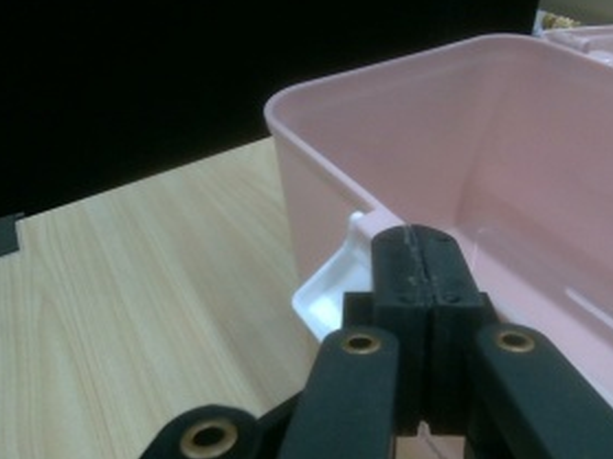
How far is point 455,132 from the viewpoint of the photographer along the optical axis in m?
0.269

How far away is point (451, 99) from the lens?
0.254 m

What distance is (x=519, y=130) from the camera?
26.9 centimetres

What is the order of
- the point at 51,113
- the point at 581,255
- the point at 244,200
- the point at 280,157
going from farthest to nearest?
the point at 51,113 > the point at 244,200 > the point at 581,255 > the point at 280,157

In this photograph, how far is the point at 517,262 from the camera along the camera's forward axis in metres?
0.285

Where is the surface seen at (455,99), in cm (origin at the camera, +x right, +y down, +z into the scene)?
(8.2, -7.1, 25.5)

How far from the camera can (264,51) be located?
86.9cm

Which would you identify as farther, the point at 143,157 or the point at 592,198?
the point at 143,157

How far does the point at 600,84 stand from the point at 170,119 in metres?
0.713

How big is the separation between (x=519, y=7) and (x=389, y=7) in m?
0.453

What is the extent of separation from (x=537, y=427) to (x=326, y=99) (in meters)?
0.184

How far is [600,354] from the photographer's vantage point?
22.9cm

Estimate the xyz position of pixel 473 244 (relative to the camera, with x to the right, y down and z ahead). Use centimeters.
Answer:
(10.9, 1.0, 30.2)

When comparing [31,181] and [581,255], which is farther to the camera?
[31,181]

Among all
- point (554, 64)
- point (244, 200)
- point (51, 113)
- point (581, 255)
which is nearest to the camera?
point (554, 64)

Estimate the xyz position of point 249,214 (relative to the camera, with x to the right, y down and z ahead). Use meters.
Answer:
(-0.040, -0.011, 0.352)

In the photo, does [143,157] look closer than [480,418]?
No

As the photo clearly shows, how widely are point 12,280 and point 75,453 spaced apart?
14.4 centimetres

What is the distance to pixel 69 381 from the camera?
0.856 feet

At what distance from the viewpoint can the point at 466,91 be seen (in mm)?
256

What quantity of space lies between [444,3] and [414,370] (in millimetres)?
1205

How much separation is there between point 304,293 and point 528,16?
4.420ft

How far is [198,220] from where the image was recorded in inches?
13.85
